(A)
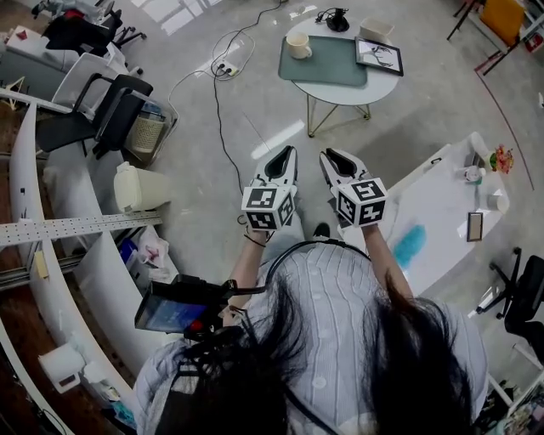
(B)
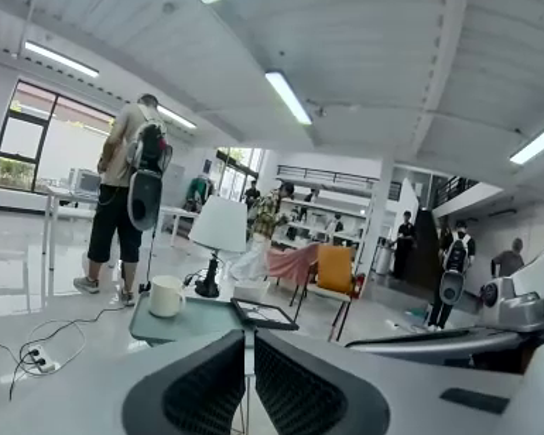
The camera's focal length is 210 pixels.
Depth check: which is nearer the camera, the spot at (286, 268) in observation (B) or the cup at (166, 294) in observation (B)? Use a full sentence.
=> Between the cup at (166, 294) in observation (B) and the spot at (286, 268) in observation (B), the nearer to the camera turns out to be the cup at (166, 294) in observation (B).
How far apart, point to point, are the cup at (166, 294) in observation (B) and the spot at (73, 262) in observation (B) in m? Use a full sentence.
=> The distance separating the cup at (166, 294) in observation (B) and the spot at (73, 262) in observation (B) is roughly 2.33 meters.
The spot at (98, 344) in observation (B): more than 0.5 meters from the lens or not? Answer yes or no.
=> Yes.
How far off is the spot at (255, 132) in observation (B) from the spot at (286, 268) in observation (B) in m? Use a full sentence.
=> The straight-line distance between the spot at (286, 268) in observation (B) and the spot at (255, 132) in observation (B) is 3.44 meters.
